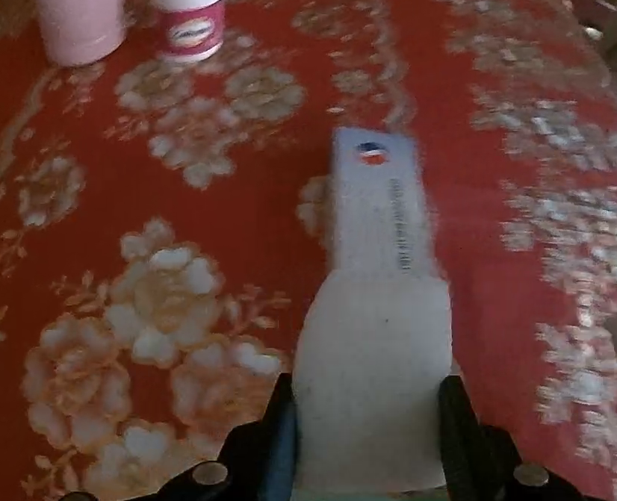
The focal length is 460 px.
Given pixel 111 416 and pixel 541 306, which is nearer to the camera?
pixel 111 416

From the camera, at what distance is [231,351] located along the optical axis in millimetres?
201

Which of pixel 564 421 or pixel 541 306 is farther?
pixel 541 306

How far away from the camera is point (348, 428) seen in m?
0.106

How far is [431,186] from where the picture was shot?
269mm

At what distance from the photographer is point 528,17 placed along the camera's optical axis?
44.8cm

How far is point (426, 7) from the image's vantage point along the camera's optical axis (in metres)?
0.406

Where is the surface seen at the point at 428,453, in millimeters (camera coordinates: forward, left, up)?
(104, -29, -51)

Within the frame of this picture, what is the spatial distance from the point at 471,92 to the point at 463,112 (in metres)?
0.032

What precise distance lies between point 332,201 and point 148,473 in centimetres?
15.5

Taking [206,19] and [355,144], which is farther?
[206,19]

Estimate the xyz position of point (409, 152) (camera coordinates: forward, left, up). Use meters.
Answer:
(0.256, -0.057, 0.057)

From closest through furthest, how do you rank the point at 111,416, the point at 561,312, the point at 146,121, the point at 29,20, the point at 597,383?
1. the point at 111,416
2. the point at 597,383
3. the point at 561,312
4. the point at 146,121
5. the point at 29,20

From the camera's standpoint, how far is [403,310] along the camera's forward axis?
0.122 m

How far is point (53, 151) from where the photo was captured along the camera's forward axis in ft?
0.827

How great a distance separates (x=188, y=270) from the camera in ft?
0.722

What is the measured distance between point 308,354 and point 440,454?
0.042 m

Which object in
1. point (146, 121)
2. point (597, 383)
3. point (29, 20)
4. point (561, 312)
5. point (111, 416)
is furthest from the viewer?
point (29, 20)

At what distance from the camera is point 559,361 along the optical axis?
216mm

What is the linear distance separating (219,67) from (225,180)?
0.357 feet

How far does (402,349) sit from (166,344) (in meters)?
0.122

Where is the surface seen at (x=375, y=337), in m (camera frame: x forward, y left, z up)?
(0.117, -0.017, -0.022)

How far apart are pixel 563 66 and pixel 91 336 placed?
0.472m
